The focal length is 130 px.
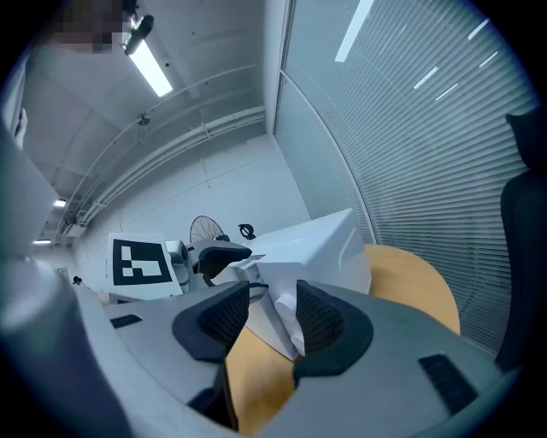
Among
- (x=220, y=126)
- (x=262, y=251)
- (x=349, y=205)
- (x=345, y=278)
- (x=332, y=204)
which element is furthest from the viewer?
(x=220, y=126)

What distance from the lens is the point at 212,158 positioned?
7.143ft

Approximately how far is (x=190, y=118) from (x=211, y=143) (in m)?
0.683

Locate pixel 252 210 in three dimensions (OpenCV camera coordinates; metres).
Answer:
(-0.286, -0.073, 2.071)

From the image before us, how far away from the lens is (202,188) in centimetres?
211.9

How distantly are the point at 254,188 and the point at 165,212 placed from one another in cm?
176.8

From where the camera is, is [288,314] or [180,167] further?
[180,167]

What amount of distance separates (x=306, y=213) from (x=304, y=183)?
54.2cm

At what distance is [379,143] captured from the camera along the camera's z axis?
511mm

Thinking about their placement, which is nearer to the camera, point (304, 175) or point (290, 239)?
point (290, 239)

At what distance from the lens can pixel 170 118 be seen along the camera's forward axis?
1616mm

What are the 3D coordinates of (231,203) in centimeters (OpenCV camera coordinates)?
(-64.8, -20.3, 209.1)

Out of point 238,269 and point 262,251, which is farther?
point 262,251

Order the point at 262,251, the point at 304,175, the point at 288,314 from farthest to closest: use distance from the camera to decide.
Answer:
the point at 304,175 > the point at 262,251 > the point at 288,314

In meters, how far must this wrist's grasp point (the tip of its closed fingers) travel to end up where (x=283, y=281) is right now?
0.075

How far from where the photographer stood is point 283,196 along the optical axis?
6.790 feet

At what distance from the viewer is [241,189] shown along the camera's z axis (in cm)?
211.2

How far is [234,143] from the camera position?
87.07 inches

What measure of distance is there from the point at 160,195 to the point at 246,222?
1864 millimetres

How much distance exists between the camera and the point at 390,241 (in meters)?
0.655

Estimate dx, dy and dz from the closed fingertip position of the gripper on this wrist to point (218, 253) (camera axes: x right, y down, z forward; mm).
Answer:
(-77, 9, 90)

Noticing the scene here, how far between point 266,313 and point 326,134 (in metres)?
1.131

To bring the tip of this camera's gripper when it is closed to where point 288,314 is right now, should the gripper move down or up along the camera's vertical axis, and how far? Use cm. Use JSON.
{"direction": "down", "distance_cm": 8.3}

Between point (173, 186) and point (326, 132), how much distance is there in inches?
102.45

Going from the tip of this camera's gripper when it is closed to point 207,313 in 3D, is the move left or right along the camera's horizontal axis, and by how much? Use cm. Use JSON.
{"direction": "left", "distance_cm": 2.6}

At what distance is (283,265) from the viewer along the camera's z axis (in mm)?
160

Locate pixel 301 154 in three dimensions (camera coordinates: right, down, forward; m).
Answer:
(0.360, -0.708, 1.400)
